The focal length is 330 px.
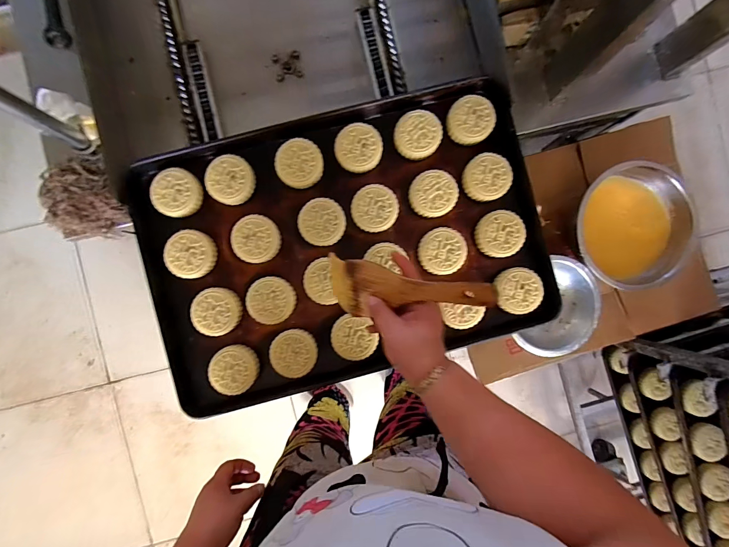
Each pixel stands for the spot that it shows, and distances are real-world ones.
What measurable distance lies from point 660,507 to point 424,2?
1.304 metres

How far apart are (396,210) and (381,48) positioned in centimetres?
27.4

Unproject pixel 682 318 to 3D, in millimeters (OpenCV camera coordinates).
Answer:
(649, 92, 681)

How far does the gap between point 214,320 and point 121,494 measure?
1210mm

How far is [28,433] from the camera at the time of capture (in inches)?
45.66

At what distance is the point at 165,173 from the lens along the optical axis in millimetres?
504

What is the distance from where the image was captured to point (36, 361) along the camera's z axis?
1165 millimetres

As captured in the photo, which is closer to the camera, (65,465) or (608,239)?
(608,239)

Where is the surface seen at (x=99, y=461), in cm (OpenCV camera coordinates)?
(-93.5, 66.3, 117.8)

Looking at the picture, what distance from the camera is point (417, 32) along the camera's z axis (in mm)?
582

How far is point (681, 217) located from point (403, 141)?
54.1 cm

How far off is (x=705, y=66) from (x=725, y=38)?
3.663ft

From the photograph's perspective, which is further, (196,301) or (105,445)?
(105,445)

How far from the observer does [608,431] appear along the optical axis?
123.6 centimetres

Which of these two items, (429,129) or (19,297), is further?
(19,297)

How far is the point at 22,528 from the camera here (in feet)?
3.870

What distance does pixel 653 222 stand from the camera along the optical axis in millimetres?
645

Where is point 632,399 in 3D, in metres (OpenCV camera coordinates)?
(0.669, 0.314, 0.834)

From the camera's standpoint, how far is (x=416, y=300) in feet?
1.243

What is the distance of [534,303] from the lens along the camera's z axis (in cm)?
51.4

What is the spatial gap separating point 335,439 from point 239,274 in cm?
45.2

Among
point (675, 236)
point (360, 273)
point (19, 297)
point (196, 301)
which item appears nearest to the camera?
point (360, 273)

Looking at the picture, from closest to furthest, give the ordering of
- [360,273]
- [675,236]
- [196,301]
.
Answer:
[360,273] → [196,301] → [675,236]
